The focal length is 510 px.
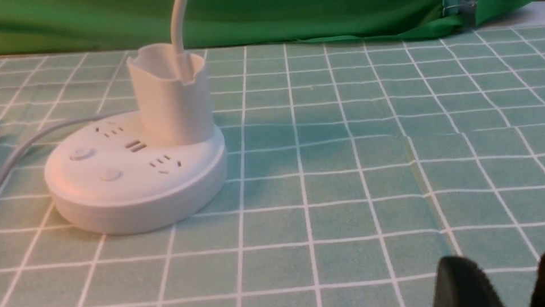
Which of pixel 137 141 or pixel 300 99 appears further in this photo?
pixel 300 99

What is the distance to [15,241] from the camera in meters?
0.372

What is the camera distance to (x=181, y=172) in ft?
1.224

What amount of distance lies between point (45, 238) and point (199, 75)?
0.155 m

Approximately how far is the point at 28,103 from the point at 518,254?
482 millimetres

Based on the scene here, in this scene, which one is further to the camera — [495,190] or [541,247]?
[495,190]

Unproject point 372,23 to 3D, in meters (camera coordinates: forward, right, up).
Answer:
(0.622, 0.122, 0.159)

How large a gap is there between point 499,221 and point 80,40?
21.37 inches

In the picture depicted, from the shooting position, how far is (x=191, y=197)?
0.370 metres

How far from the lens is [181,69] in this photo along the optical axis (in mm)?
402

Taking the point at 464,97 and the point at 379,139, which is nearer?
the point at 379,139

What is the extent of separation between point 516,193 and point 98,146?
12.41 inches

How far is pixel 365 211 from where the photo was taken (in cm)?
36.5

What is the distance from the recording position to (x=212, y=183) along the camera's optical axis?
1.259ft

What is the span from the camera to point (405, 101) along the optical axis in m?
0.492

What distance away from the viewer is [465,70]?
534mm

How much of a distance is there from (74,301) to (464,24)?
0.525 meters

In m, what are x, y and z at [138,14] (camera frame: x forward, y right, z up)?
(0.658, -0.165, 0.172)

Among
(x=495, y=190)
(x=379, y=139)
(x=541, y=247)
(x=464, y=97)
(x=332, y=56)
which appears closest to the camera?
(x=541, y=247)

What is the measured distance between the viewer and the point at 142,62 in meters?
0.412

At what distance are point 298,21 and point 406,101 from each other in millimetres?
206

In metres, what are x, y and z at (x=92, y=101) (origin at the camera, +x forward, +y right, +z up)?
(0.545, -0.183, 0.053)

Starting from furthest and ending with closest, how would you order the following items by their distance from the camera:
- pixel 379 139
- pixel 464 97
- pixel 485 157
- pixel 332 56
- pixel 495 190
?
pixel 332 56, pixel 464 97, pixel 379 139, pixel 485 157, pixel 495 190
